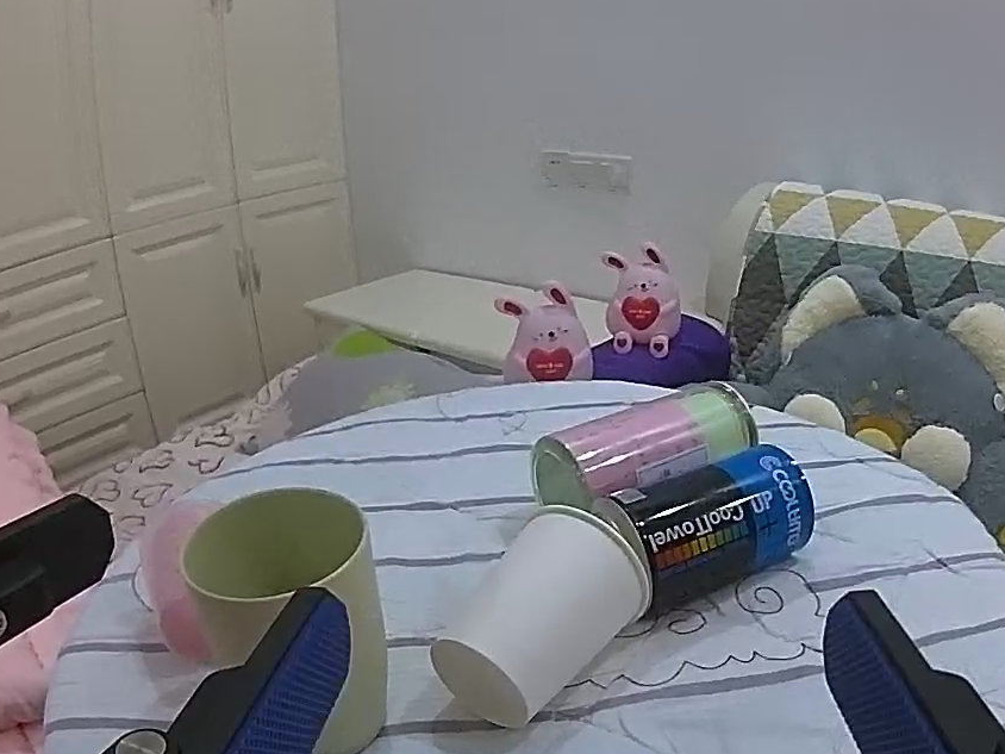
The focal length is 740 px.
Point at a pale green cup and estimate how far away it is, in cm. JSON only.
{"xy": [269, 547], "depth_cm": 29.2}
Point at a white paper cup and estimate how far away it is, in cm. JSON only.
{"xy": [567, 584], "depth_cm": 30.9}
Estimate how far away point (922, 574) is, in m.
0.38
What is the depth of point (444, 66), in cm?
169.4
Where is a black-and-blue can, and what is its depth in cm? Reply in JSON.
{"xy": [731, 519], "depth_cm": 35.7}
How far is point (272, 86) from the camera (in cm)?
182.4
